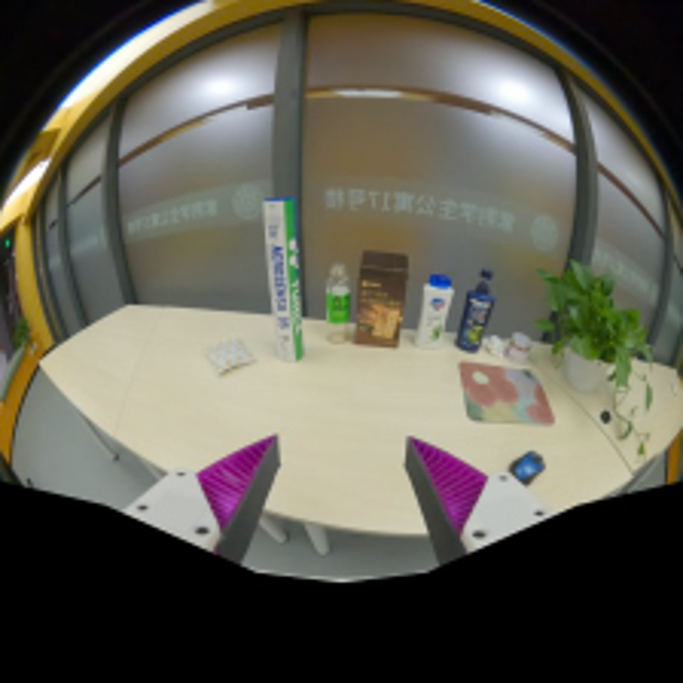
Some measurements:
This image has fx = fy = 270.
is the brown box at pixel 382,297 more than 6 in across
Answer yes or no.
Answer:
No.
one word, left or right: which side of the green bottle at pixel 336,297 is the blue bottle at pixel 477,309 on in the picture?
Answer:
Right.
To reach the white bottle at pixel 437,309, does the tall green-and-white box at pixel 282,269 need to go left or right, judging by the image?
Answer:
Right.
